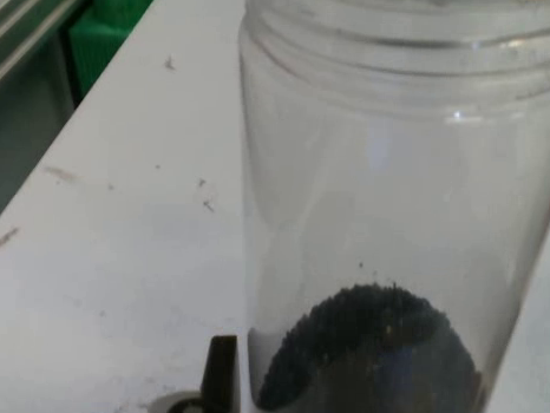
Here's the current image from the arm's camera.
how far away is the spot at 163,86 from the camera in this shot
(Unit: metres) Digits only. 0.458
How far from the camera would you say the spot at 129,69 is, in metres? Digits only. 0.477
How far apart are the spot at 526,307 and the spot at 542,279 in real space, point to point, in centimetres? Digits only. 2.1
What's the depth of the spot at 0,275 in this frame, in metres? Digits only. 0.322
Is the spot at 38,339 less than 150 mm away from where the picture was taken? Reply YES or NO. NO.
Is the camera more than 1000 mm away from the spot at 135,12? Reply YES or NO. NO.
